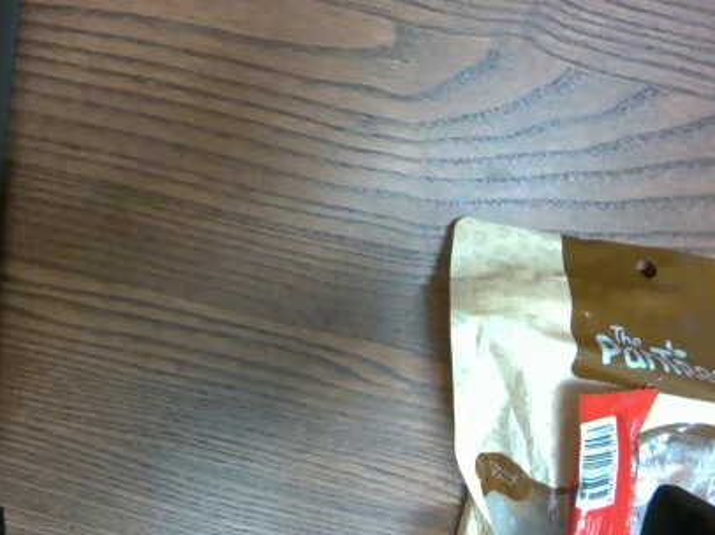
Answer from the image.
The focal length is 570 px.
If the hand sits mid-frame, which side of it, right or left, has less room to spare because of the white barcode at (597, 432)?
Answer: Right.
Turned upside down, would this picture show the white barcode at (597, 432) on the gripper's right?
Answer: No.
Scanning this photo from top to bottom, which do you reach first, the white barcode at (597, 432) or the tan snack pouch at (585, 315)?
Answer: The tan snack pouch.
